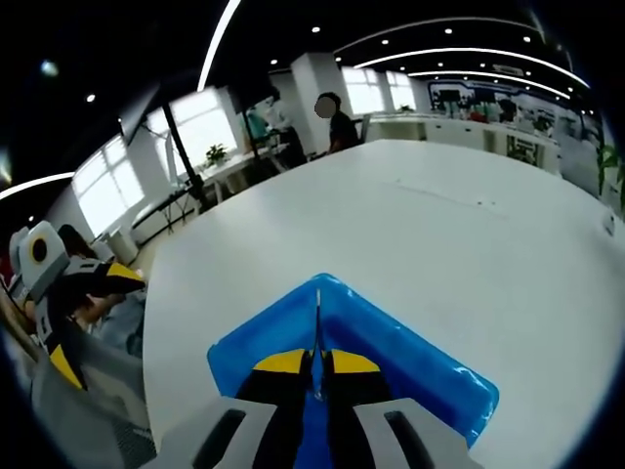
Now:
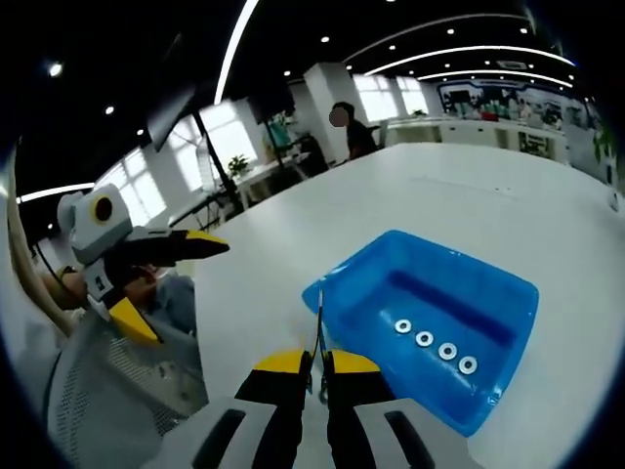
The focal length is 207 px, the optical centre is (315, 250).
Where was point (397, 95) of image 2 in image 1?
[386, 89]
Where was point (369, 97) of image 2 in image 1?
[356, 89]
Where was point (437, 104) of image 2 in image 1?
[425, 100]
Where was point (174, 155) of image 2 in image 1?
[153, 143]
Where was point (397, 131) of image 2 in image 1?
[381, 125]
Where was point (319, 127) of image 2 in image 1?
[302, 117]
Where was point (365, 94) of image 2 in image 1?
[353, 86]
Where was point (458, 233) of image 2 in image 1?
[422, 263]
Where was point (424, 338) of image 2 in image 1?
hidden
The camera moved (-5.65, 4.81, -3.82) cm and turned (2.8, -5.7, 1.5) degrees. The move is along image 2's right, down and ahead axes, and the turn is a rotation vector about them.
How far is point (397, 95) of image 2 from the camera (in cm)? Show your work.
In image 1: (386, 89)
Lens distortion: too large to triangulate
Depth ≈ 426.1 cm
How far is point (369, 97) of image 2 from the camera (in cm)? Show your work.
In image 1: (356, 89)
Lens distortion: too large to triangulate
Depth ≈ 397.6 cm
